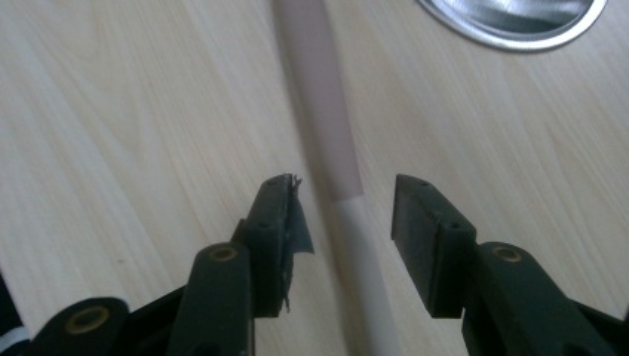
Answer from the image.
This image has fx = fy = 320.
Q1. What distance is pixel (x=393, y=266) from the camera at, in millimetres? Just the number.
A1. 151

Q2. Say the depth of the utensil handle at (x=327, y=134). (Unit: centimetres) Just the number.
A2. 15.5

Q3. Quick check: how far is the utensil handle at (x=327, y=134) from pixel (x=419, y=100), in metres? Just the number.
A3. 0.053

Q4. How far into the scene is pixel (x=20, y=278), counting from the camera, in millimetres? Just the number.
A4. 127

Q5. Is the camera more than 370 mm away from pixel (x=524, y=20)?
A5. no

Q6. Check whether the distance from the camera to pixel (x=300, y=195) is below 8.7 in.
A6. yes

